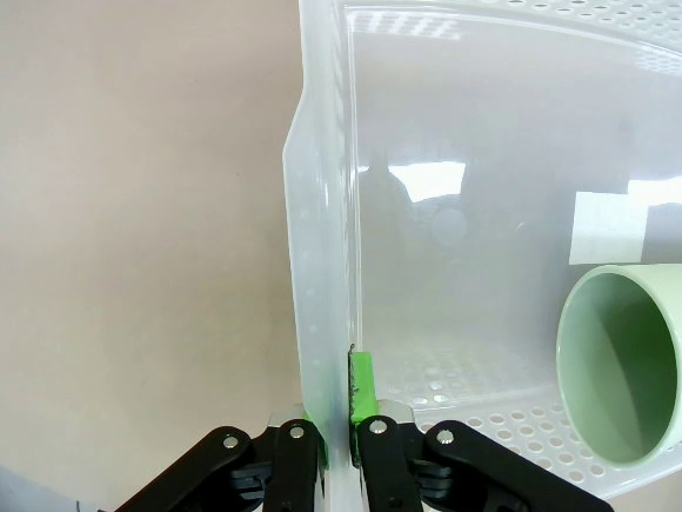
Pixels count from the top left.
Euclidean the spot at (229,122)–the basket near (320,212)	12.7 cm.
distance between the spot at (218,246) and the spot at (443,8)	16.6 cm.
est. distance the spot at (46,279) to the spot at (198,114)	16.2 cm.
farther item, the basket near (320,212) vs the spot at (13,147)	The spot at (13,147).
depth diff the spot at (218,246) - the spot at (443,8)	5.5 cm.
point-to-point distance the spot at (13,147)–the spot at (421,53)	25.8 cm.
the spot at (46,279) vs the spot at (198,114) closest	The spot at (198,114).
